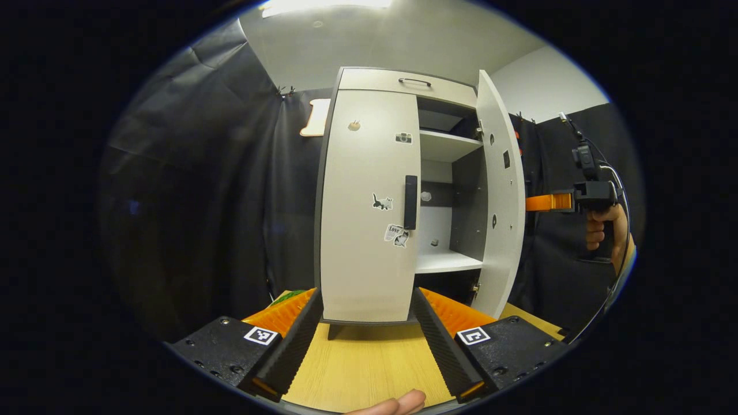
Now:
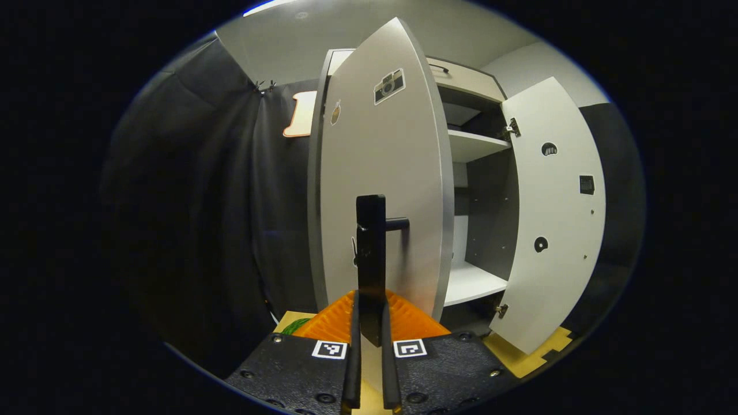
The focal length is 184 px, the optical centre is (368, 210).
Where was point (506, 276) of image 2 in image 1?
[481, 257]
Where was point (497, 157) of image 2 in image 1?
[473, 154]
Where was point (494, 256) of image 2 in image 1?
[471, 240]
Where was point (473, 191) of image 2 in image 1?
[456, 185]
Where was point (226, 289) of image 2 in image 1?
[235, 259]
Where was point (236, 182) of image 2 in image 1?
[257, 170]
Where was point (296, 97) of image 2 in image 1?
[312, 103]
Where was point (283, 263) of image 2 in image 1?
[289, 243]
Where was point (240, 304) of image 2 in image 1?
[244, 276]
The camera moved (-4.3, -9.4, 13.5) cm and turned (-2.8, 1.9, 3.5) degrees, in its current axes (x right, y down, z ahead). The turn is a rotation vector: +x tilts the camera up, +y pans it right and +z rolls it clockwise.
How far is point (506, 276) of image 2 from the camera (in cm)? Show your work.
Match in image 1: (481, 257)
Lens distortion: too large to triangulate
Depth ≈ 38.8 cm
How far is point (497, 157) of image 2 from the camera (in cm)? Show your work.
Match in image 1: (473, 154)
Lens distortion: too large to triangulate
Depth ≈ 42.7 cm
